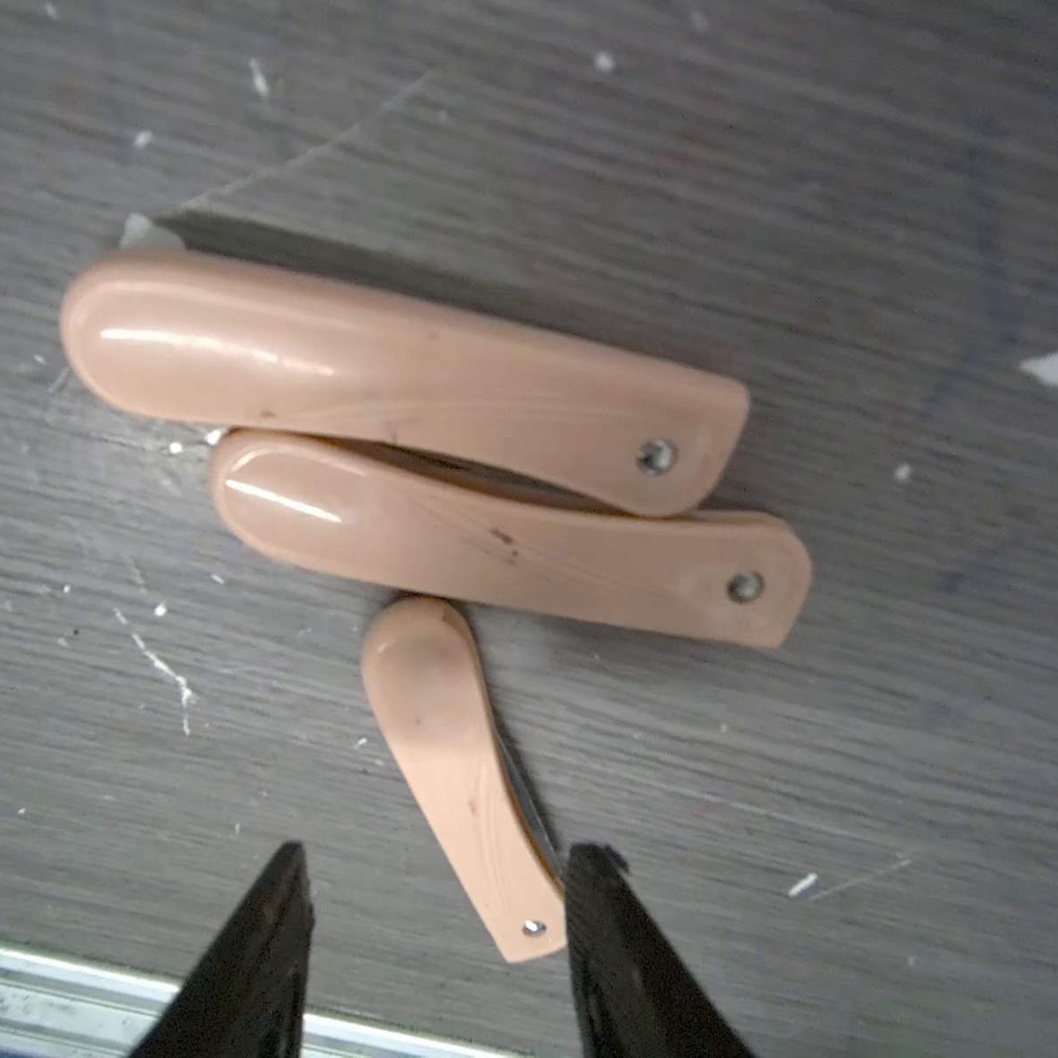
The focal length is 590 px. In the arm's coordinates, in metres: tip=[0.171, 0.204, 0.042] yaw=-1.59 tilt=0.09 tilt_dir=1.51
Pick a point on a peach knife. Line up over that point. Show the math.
Peach knife: pixel (210, 339)
Going straight down, the gripper lands at: (471, 757)
Offset right in the image ≈ -0.036 m
Offset up in the image ≈ 0.073 m
Image right, in the arm's axes = (cos(yaw), sin(yaw)) = (cos(-1.59), sin(-1.59)) = (-0.019, -1.000)
Image up, in the arm's axes = (-sin(yaw), cos(yaw)) = (1.000, -0.019)
Move = offset right · image right + offset up · image up = -0.036 · (-0.019, -1.000) + 0.073 · (1.000, -0.019) = (0.074, 0.035) m
New position = tip + move = (0.171, 0.204) + (0.074, 0.035) = (0.245, 0.239) m
Length of the move = √(0.074² + 0.035²) = 0.082 m
Already lined up (within 0.02 m)? 0.082 ≥ 0.02, so no
